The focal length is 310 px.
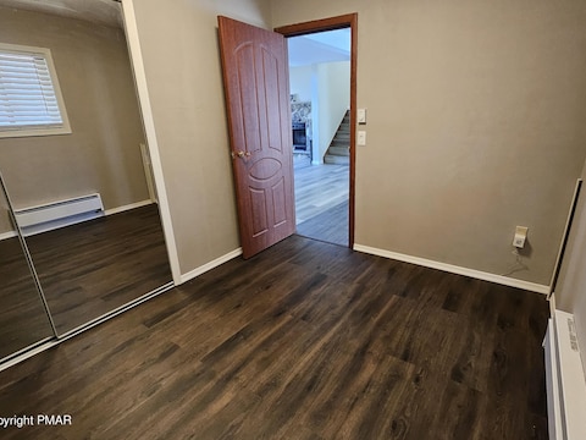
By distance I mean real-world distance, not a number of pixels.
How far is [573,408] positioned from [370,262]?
179 centimetres

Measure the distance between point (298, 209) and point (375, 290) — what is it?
7.27 feet

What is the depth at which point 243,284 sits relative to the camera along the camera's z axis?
8.31 ft

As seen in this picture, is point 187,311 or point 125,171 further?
point 125,171

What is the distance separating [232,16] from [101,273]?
7.62 ft

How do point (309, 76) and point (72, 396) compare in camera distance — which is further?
point (309, 76)

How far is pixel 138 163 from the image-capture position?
2.55 m

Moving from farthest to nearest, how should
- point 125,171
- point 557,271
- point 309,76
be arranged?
point 309,76 → point 125,171 → point 557,271

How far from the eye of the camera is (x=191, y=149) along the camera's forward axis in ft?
8.15

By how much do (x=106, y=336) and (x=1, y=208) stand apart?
0.94 m

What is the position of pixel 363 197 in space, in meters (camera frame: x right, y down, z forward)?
(0.66, -0.21, 2.79)

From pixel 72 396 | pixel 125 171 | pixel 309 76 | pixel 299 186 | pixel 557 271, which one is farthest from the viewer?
pixel 309 76

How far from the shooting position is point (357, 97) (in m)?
2.54

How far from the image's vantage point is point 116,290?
8.25 ft

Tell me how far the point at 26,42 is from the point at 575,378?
3.35 metres

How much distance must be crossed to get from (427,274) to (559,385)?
1.36m

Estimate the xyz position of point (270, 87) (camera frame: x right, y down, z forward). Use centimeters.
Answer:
(-18, -118, 281)

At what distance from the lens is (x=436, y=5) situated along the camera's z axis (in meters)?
2.02

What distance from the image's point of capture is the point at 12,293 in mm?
2353

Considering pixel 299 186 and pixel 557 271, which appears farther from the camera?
pixel 299 186

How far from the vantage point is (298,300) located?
7.43ft

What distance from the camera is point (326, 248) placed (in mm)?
3060

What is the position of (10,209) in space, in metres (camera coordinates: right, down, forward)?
(-1.55, -0.06, 1.94)
